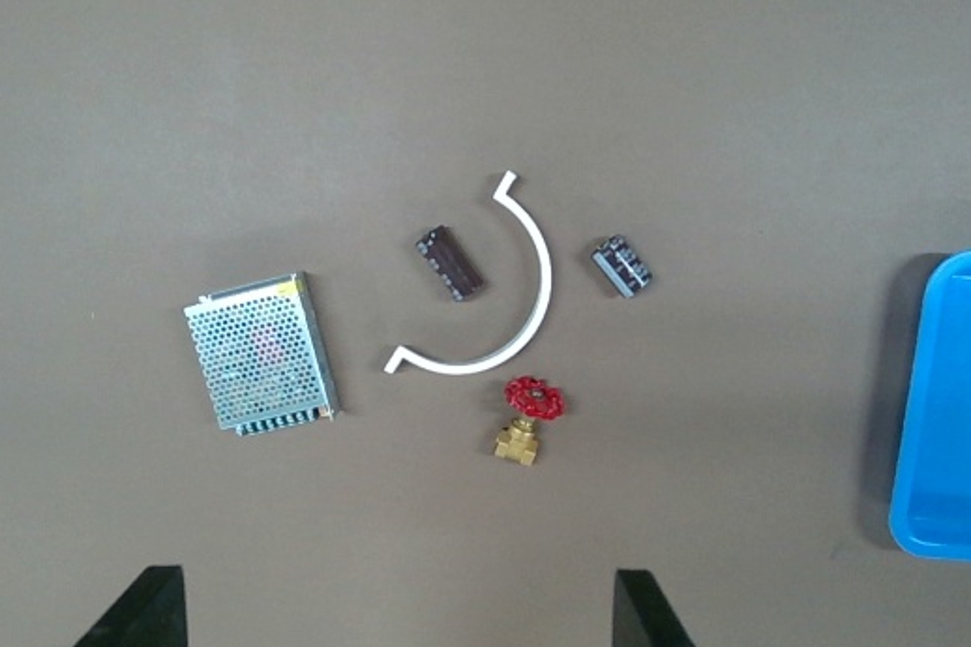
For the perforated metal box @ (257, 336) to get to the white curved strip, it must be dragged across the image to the right.
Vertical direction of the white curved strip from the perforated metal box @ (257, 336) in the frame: up
